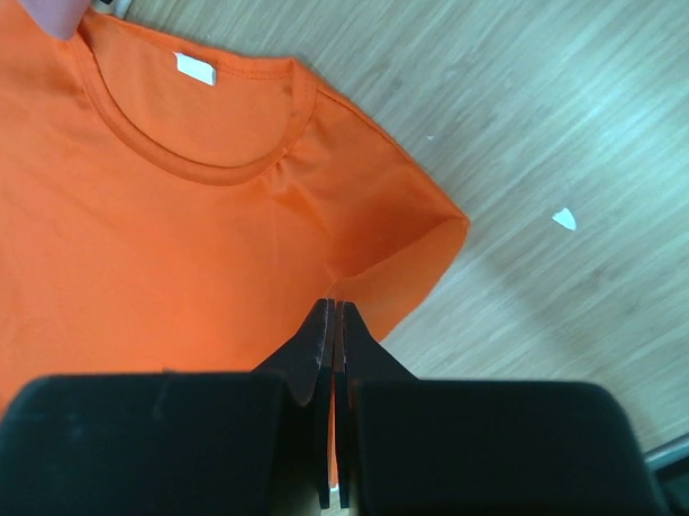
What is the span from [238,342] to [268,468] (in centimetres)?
31.6

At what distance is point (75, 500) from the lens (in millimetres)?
29

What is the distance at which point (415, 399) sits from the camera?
34 mm

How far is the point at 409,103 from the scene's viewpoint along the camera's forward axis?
0.825 ft

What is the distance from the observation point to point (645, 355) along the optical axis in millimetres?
260

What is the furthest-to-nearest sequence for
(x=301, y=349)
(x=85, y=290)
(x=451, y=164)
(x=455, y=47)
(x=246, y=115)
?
(x=85, y=290)
(x=246, y=115)
(x=451, y=164)
(x=455, y=47)
(x=301, y=349)

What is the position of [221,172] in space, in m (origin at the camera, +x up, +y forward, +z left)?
(0.058, 0.298, 0.083)

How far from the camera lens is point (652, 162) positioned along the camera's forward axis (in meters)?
0.228

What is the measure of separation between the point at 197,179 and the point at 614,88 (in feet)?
0.837

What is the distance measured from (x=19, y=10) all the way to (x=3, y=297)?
24.7 cm

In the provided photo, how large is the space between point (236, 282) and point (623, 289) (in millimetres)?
250

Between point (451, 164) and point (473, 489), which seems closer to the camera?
point (473, 489)

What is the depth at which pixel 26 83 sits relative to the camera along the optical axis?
1.048 ft

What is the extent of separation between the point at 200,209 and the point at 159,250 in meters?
0.053

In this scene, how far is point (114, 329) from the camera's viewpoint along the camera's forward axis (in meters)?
0.375

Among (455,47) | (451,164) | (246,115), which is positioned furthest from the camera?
(246,115)

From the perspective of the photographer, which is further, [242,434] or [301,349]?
[301,349]

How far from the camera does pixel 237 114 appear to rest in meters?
0.281

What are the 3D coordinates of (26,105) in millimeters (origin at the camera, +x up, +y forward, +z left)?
(115, 326, 239)

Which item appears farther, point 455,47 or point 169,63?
point 169,63

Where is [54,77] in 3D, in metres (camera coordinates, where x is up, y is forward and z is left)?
(0.129, 0.311, 0.208)

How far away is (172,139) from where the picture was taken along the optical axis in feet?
0.985

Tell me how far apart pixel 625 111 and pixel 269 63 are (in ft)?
0.652
